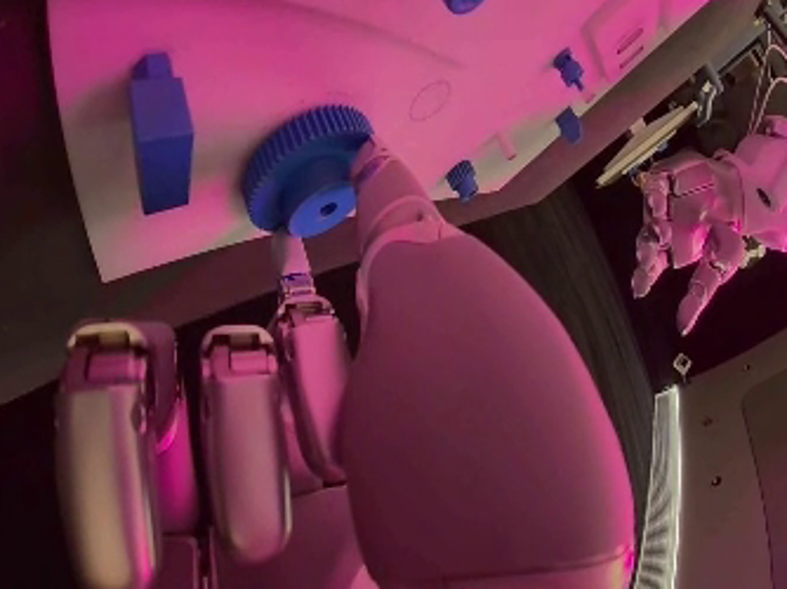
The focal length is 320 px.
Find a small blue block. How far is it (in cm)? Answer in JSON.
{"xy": [156, 100], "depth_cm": 5.4}
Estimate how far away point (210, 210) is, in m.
0.126
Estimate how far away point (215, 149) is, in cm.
10.0
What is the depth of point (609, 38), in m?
0.140
